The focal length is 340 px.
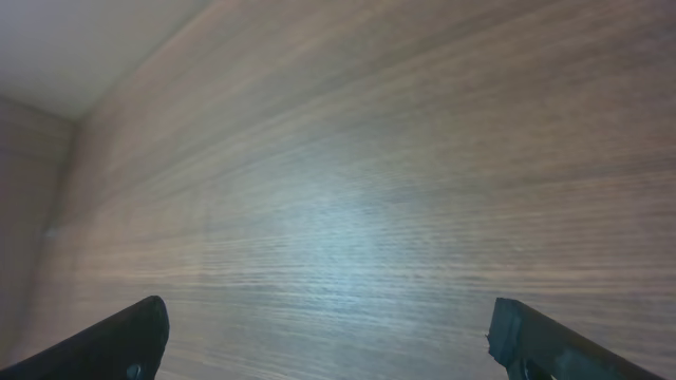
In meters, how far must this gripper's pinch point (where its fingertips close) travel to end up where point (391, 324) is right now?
0.114

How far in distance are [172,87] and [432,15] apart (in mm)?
394

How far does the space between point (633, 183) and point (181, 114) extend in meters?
0.456

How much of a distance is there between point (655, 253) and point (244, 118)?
12.62 inches

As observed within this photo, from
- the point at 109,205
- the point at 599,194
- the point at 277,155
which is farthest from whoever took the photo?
the point at 109,205

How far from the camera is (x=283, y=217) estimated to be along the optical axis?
274 mm

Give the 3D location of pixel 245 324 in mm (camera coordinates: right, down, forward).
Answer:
(-70, 107, 271)

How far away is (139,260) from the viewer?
41.5cm

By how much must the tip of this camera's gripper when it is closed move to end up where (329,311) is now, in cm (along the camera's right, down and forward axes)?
(-0.3, 4.6, 12.9)

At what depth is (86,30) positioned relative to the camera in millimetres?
544

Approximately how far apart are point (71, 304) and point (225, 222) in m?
0.399

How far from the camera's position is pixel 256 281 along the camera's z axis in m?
0.275

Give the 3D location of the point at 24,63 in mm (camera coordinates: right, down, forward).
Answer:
(-566, -229, 620)

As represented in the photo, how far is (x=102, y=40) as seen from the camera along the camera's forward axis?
566 mm

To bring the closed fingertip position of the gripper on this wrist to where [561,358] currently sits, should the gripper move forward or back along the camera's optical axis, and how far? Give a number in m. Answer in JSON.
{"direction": "back", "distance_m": 0.026}

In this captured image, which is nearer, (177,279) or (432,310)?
(432,310)

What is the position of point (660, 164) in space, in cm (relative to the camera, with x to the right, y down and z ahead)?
(13.5, -1.0, 14.0)

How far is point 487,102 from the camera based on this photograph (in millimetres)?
193

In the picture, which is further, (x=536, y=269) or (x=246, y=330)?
(x=246, y=330)

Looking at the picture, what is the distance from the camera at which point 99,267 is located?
0.492 metres

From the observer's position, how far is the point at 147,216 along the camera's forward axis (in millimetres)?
434

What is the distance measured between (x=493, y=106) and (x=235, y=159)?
240mm

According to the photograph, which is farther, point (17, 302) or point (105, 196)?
point (17, 302)

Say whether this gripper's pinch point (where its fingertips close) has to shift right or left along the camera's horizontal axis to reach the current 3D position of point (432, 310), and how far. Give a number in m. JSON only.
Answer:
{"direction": "right", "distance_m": 0.053}

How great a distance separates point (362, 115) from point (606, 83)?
140 millimetres

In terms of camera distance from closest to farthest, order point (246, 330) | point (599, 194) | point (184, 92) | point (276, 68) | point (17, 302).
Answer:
1. point (599, 194)
2. point (246, 330)
3. point (276, 68)
4. point (184, 92)
5. point (17, 302)

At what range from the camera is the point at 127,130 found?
567mm
